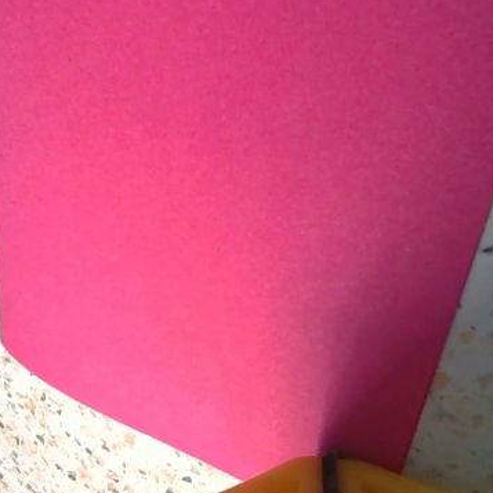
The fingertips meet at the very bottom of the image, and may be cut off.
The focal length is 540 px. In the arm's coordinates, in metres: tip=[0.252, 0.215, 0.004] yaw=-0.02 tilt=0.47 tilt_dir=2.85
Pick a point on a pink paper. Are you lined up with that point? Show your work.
Pink paper: pixel (247, 145)
Going straight down, the gripper lands at: (334, 485)
Offset right in the picture ≈ -0.013 m
Offset up in the picture ≈ 0.057 m
Picture right, in the arm's axes = (cos(yaw), sin(yaw)) = (cos(-0.02), sin(-0.02)) = (1.000, -0.020)
Picture up, in the arm's axes = (-sin(yaw), cos(yaw)) = (0.020, 1.000)
Move = offset right × picture right + offset up × picture up = -0.013 × (1.000, -0.020) + 0.057 × (0.020, 1.000) = (-0.012, 0.057) m
Target = tip + move = (0.252, 0.215) + (-0.012, 0.057) = (0.240, 0.272) m
Length of the move = √((-0.012)² + 0.057²) = 0.058 m
Lined up (within 0.02 m)? 0.058 ≥ 0.02, so no
